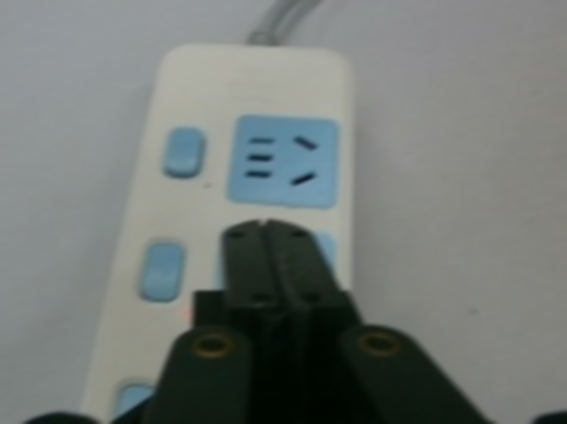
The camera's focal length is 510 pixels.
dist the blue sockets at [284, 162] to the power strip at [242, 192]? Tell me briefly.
approx 18 mm

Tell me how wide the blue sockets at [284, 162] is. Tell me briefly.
That'd be about 34 mm.

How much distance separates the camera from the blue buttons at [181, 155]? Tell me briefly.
That's 168 mm.

